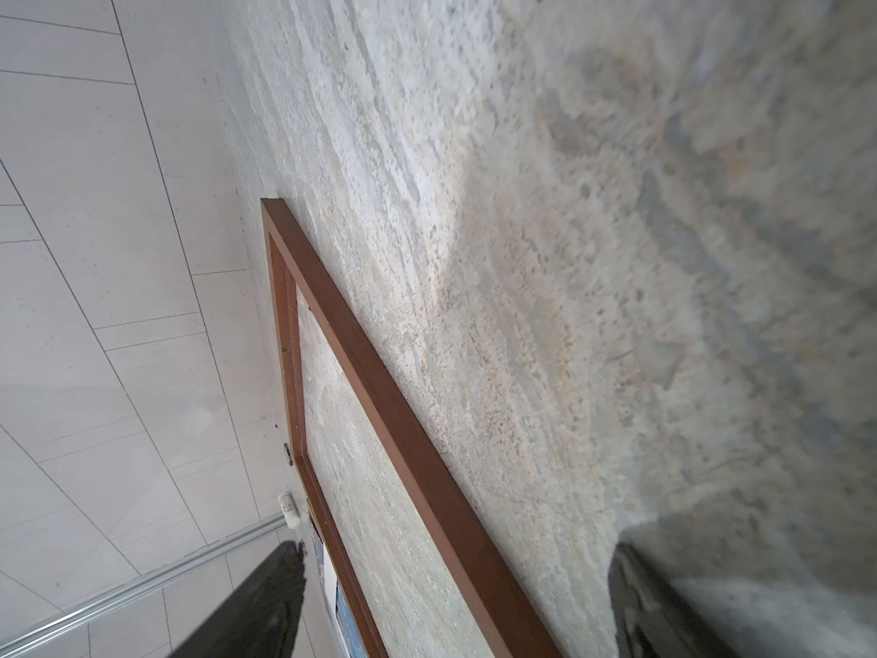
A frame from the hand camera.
**Must the jaws be moved left so they line up with the brown backing board at (513, 629)?**
No.

**Along the tool's pointing axis, how far past the tip is the brown backing board at (513, 629) (inches)?**
0.6 in.

